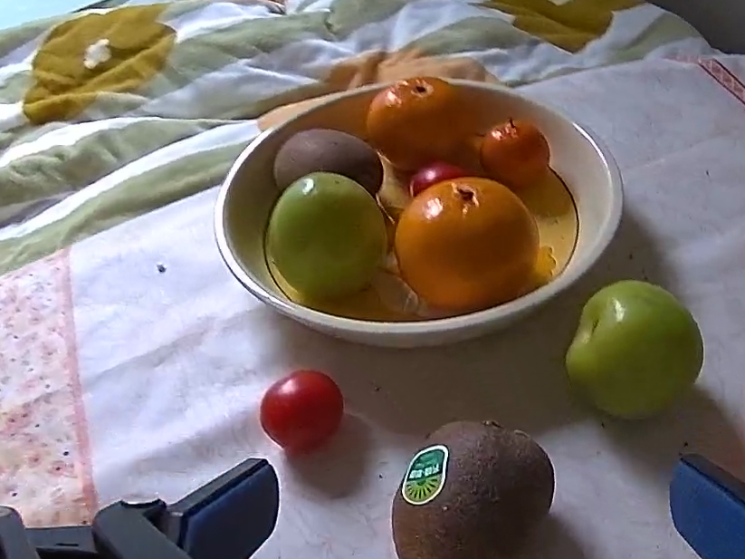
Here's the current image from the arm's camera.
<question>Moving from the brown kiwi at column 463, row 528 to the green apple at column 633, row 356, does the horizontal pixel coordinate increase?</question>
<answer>yes</answer>
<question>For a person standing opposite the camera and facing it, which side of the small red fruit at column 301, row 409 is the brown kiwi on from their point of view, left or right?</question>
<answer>left</answer>
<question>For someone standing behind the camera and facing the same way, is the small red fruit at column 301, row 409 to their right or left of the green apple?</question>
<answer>left</answer>
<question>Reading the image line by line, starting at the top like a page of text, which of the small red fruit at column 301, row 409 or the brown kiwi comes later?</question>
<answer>the brown kiwi</answer>
